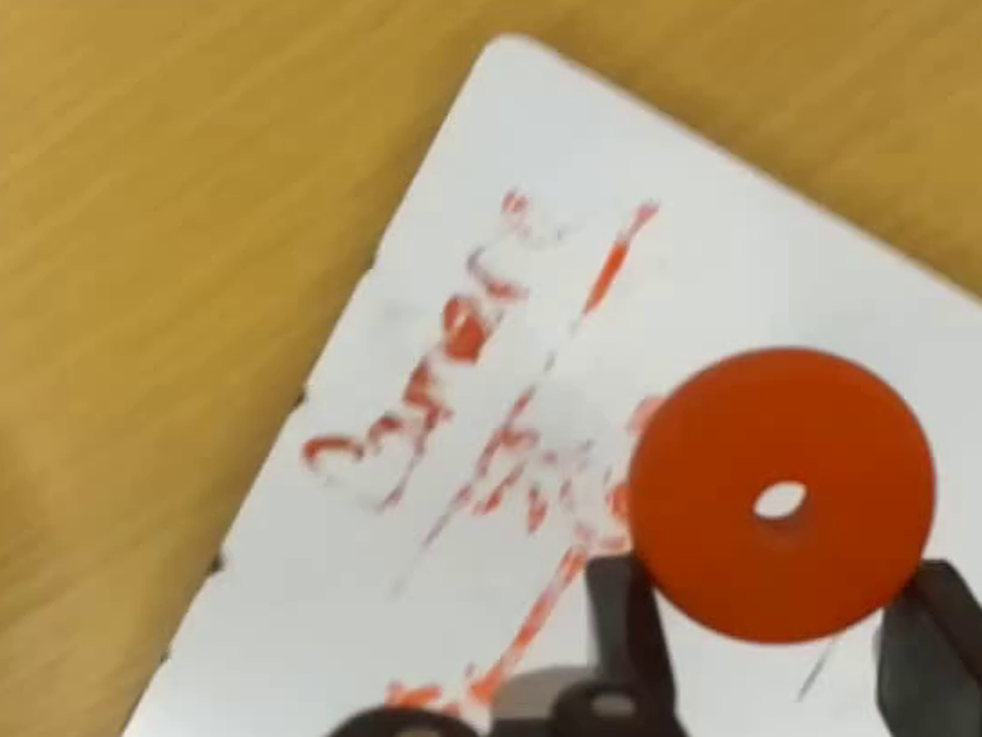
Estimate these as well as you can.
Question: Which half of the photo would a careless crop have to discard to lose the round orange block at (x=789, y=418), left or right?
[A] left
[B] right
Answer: B

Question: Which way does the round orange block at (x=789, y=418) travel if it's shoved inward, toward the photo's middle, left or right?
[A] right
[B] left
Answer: B

